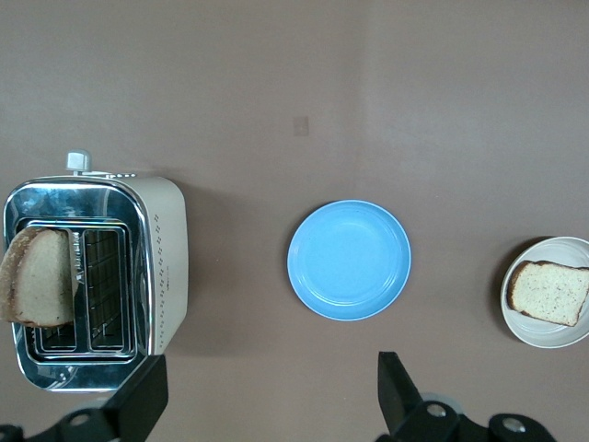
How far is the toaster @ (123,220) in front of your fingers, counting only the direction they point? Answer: roughly 22.1cm
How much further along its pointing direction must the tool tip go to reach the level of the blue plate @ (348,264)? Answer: roughly 41.9cm
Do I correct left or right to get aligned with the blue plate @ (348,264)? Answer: right
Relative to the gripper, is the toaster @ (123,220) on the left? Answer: yes
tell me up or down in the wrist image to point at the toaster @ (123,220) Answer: up
